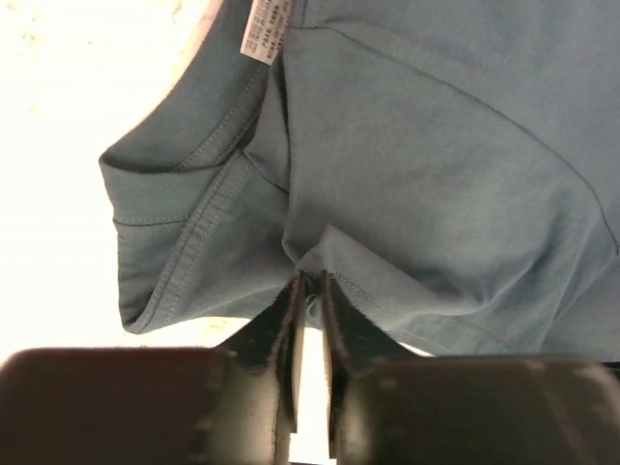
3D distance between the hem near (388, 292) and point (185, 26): 14 centimetres.
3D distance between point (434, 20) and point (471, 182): 8 centimetres.
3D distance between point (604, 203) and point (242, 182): 22 centimetres.
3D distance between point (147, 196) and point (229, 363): 13 centimetres.
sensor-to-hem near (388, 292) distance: 18 centimetres.
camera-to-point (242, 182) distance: 17 centimetres.
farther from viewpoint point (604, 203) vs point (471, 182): Point (604, 203).
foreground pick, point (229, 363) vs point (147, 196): Point (229, 363).
